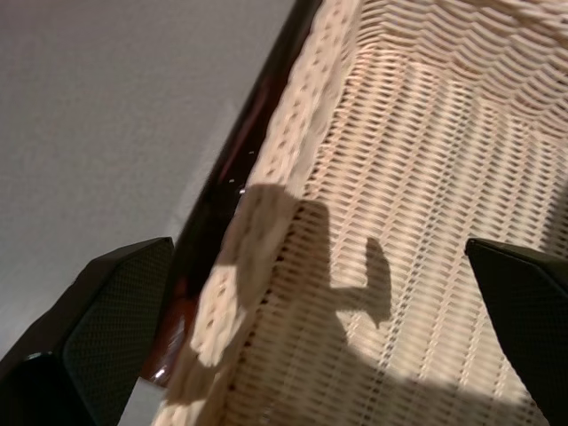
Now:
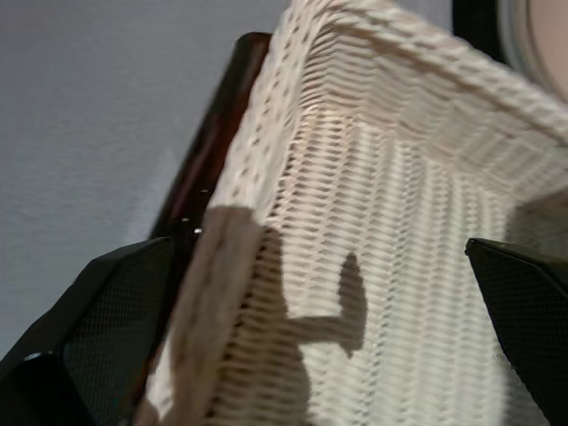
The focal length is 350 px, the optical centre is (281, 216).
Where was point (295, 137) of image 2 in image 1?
[350, 73]
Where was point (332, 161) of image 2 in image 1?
[384, 98]
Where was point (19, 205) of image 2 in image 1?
[100, 150]
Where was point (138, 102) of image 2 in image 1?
[202, 57]
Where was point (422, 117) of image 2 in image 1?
[477, 56]
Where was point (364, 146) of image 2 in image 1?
[416, 85]
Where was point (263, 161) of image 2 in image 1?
[320, 81]
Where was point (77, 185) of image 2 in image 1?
[148, 134]
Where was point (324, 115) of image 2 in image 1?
[379, 54]
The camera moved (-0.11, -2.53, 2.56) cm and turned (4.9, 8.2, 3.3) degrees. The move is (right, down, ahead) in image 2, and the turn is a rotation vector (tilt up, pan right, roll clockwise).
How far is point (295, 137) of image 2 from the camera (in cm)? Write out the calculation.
Match in image 1: (350, 73)
Lens distortion: small
Without the rotation = (350, 73) rotated by (-4.9, -8.2, -3.3) degrees = (291, 107)
Parallax in y = 107 - 137 = -30 px
Pixels from centre = 107 - 216 = -109 px
Depth = (focal length * move down - pixels from centre * move ahead) / parallax = (350 * (-2.53) - (-109) * 2.56) / (-30) = (-885.5 - (-279.04)) / (-30) = -606.46 / (-30) = 20.2 cm
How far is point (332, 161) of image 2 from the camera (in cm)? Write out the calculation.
Match in image 1: (384, 98)
Lens distortion: small
Without the rotation = (384, 98) rotated by (-4.9, -8.2, -3.3) degrees = (324, 129)
Parallax in y = 129 - 161 = -32 px
Pixels from centre = 129 - 216 = -87 px
Depth = (focal length * move down - pixels from centre * move ahead) / parallax = (350 * (-2.53) - (-87) * 2.56) / (-32) = (-885.5 - (-222.72)) / (-32) = -662.78 / (-32) = 20.7 cm
